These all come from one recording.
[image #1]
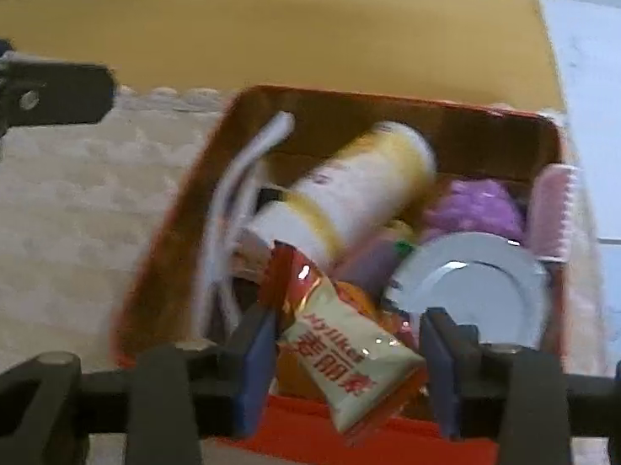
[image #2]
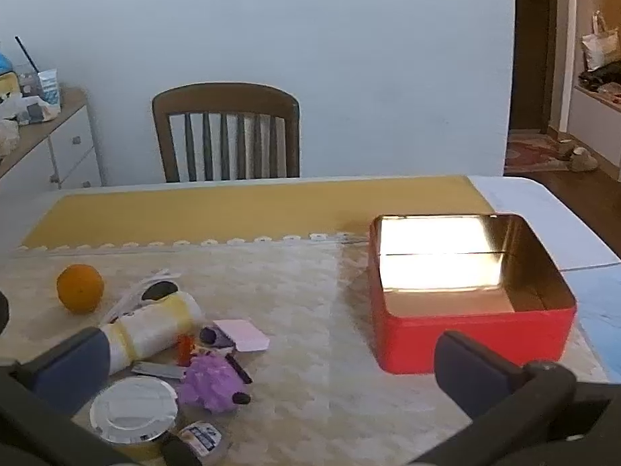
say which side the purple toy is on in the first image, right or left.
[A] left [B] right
[B]
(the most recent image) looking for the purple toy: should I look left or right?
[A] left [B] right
[A]
